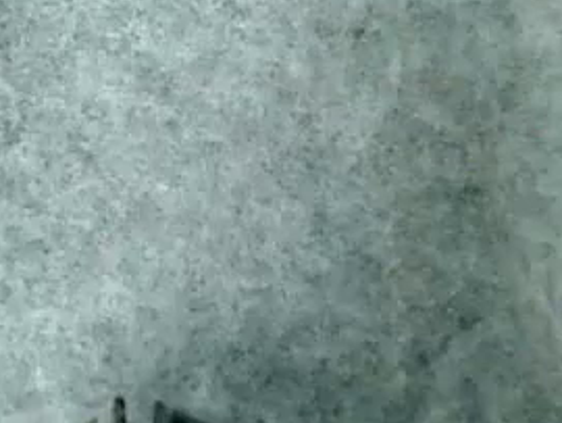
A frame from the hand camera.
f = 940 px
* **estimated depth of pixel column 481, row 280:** 163 mm
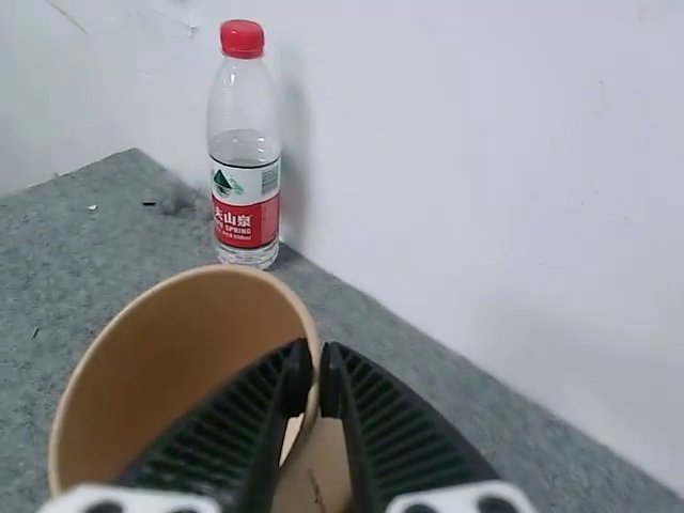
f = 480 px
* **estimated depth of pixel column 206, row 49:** 454 mm
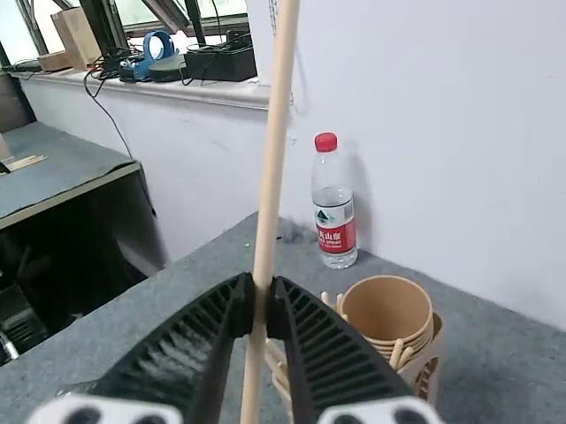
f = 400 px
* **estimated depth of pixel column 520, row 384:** 423 mm
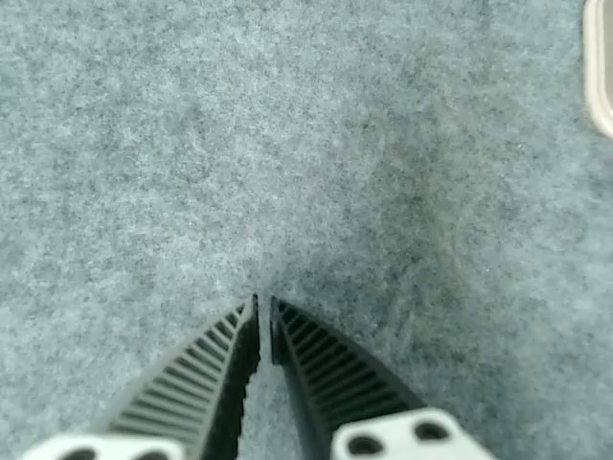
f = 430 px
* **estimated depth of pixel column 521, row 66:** 167 mm
